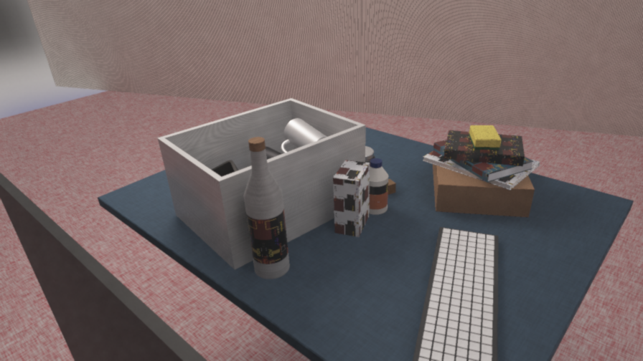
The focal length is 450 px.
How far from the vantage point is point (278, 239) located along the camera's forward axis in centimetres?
89.5

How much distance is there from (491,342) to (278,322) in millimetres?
374

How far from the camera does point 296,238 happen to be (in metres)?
1.05

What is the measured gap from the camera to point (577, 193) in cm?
118.1

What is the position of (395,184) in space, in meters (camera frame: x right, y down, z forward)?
(0.200, 0.011, 1.208)

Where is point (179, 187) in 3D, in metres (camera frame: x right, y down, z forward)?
(-0.338, 0.016, 1.063)

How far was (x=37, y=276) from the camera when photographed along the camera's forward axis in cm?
119.8

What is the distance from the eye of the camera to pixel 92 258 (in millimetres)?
758

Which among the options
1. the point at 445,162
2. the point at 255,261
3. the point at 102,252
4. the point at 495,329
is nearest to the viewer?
the point at 495,329

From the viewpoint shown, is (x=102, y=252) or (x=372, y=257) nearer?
(x=372, y=257)

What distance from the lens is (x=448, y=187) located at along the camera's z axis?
1092mm

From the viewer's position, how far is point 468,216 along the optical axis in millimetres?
1105

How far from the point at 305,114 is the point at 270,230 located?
1.515 ft

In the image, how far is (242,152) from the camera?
48.15 inches

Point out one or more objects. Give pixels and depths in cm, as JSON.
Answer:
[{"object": "book", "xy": [468, 152], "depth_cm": 111.1}, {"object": "bottle", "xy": [377, 188], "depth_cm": 109.4}, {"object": "sponge", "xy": [484, 137], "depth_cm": 110.7}]

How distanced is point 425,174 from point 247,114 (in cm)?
53.9

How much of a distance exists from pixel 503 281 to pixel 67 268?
85.6 cm

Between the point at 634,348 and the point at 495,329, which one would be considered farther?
the point at 634,348
